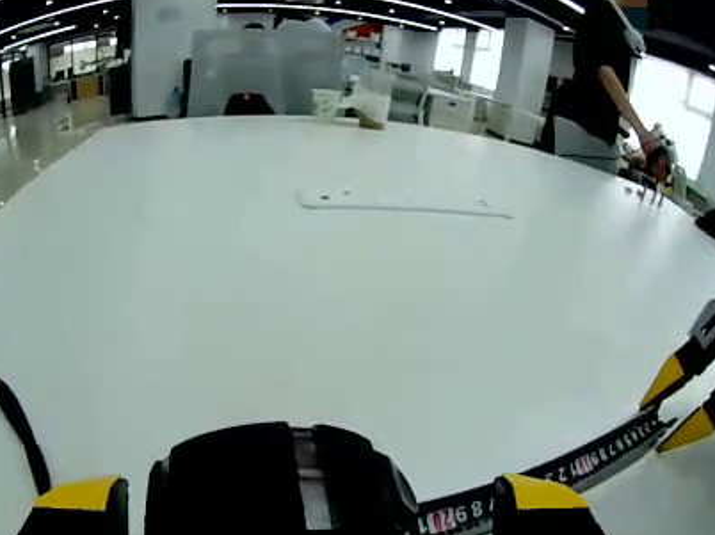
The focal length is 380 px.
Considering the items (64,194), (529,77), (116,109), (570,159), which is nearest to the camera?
(64,194)

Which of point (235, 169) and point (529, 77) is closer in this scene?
point (235, 169)

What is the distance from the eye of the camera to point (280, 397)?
0.198 metres

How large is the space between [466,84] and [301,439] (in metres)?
6.706

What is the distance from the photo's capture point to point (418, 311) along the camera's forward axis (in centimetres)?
28.4

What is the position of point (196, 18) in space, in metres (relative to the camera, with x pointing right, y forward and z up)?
(-2.071, 3.989, 3.509)

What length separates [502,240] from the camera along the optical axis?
430mm

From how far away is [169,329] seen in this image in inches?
8.94

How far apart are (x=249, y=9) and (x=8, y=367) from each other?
22.414 feet

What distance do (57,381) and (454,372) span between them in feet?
0.846

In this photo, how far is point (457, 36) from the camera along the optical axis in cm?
559.7

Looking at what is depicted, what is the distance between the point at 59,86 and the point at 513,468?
6143mm

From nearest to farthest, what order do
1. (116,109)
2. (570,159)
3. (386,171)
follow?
(386,171) < (570,159) < (116,109)

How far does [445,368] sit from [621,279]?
35.3 centimetres

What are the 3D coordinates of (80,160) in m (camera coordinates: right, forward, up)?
(-0.498, 0.535, 0.214)

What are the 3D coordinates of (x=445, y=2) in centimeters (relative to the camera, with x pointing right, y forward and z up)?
(167.8, 541.6, 480.5)

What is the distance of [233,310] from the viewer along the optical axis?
25.4 cm

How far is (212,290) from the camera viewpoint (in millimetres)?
270

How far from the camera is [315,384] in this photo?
21.0cm

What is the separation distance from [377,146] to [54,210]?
579 millimetres

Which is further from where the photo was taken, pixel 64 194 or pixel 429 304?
pixel 64 194

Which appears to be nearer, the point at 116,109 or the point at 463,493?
the point at 463,493

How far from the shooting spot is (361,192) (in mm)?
481
